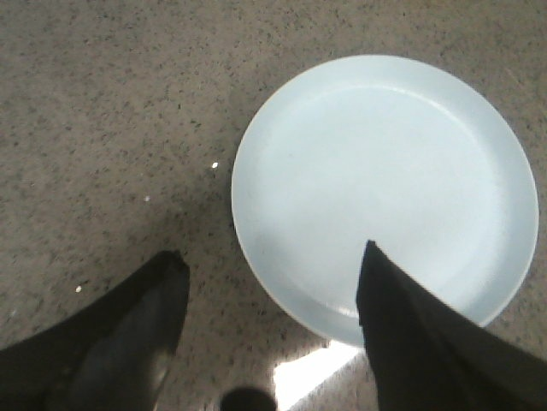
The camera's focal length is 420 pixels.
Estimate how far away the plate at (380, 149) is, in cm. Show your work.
Physical size ≈ 18.5 cm
Opposite edges: (234, 221), (531, 172)
Size in pixels = sqrt((531 - 234)^2 + (221 - 172)^2) = 301 px
Depth = focal length * physical size / size in pixels = 420 * 18.5 / 301 = 25.8 cm
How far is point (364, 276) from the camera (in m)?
0.115
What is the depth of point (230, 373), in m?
0.239
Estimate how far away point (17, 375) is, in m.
0.062
